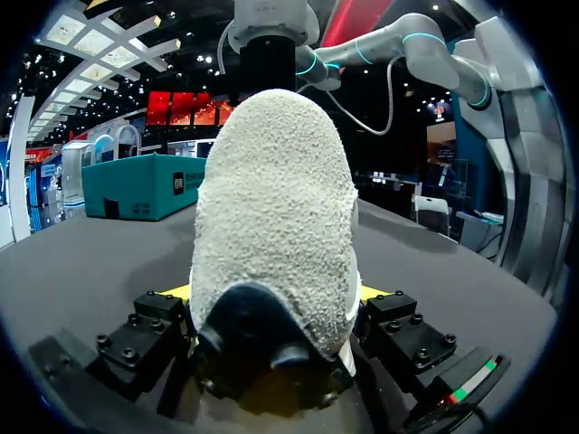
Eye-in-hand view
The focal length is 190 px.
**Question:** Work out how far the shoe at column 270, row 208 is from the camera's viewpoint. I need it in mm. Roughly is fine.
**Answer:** I'd say 53 millimetres.

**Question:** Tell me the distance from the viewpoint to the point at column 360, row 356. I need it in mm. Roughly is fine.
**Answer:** The camera is 85 millimetres from the point at column 360, row 356.

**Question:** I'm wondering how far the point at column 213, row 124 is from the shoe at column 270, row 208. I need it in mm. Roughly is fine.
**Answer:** 5466 millimetres or so.

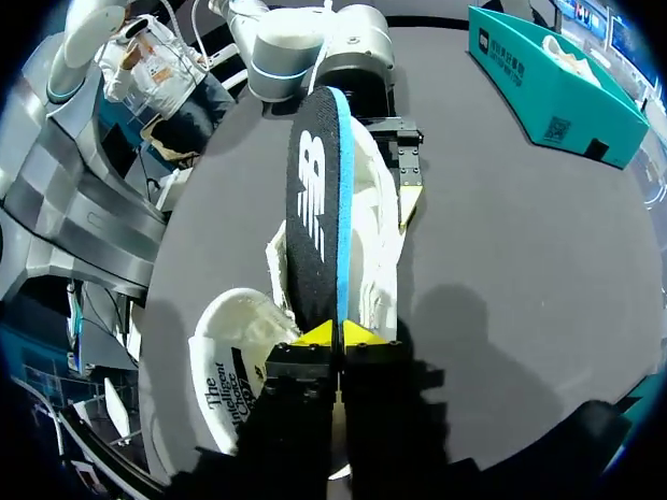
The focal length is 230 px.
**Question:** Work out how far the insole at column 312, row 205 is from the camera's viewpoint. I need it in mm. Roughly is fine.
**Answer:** I'd say 128 millimetres.

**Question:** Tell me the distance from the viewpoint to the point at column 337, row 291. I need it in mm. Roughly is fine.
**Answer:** The camera is 108 millimetres from the point at column 337, row 291.

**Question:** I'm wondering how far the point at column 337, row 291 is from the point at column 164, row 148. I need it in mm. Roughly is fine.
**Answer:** 1876 millimetres or so.

